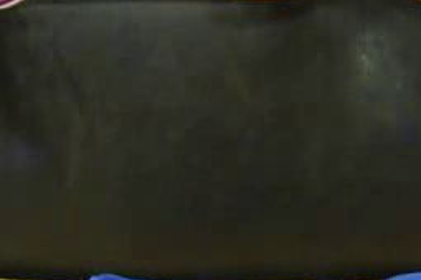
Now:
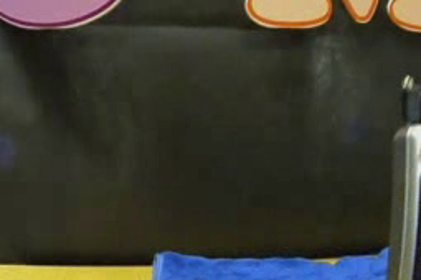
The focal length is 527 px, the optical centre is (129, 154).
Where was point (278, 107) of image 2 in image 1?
[259, 97]
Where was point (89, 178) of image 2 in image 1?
[35, 182]
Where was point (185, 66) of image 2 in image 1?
[141, 48]
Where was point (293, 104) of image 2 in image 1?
[277, 93]
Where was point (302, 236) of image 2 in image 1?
[291, 256]
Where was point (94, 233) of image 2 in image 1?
[43, 245]
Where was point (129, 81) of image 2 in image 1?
[76, 68]
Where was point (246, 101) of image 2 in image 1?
[217, 89]
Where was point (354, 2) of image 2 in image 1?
out of view
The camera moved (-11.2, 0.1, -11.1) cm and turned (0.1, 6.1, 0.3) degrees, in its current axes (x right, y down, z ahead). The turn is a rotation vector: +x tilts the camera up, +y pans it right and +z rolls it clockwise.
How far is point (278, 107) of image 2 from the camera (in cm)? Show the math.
In image 1: (259, 97)
Lens distortion: too large to triangulate
Depth ~ 63.6 cm
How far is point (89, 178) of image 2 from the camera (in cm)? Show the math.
In image 1: (35, 182)
Lens distortion: too large to triangulate
Depth ~ 66.9 cm
